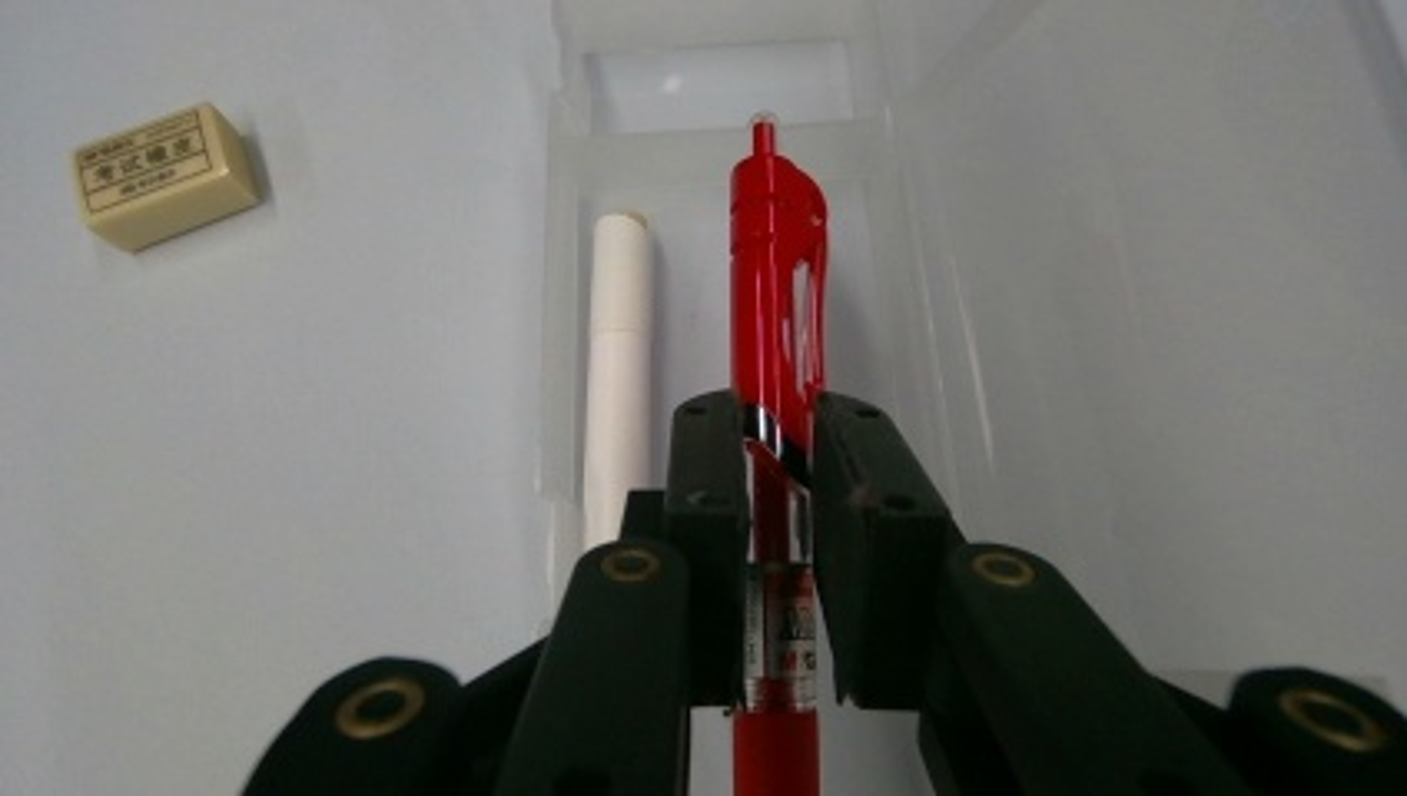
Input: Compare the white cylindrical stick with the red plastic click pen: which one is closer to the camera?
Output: red plastic click pen
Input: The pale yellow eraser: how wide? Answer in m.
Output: 0.024
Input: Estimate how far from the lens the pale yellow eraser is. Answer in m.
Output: 0.158
